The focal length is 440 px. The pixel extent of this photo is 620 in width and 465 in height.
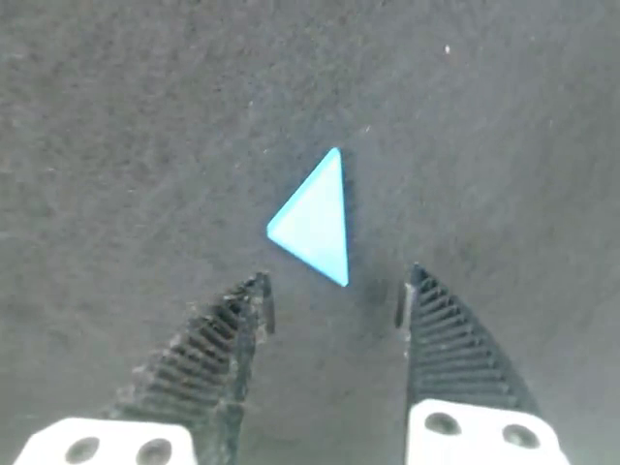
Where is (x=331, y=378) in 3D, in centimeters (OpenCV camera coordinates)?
(1.2, 6.5, 18.9)

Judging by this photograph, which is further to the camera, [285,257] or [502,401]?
[285,257]

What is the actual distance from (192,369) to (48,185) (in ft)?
0.284

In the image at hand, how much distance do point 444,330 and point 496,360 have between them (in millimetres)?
13

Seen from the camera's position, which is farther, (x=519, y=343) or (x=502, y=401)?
(x=519, y=343)

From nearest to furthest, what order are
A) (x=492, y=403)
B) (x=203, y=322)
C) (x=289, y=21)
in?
1. (x=492, y=403)
2. (x=203, y=322)
3. (x=289, y=21)

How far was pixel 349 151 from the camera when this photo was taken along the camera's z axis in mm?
144

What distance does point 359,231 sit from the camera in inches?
6.16

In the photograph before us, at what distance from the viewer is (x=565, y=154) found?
0.504 ft

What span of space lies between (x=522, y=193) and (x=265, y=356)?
4.58 inches

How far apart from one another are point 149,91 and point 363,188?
0.242ft

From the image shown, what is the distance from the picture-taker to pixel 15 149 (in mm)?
134

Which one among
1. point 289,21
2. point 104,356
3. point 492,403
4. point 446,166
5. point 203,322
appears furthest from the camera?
point 104,356

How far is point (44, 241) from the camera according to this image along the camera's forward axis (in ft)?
0.487

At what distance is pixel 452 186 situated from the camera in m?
0.154

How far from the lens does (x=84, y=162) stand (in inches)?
5.41

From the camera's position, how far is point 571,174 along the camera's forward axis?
0.157 metres

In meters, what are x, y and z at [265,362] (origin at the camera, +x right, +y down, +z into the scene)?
(-0.016, 0.057, 0.182)

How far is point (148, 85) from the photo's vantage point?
12.9 centimetres

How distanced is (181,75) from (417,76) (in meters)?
0.071

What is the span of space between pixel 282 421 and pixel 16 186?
142 mm

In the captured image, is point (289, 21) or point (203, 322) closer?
point (203, 322)

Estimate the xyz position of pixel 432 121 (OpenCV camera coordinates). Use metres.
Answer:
(0.042, -0.034, 0.143)
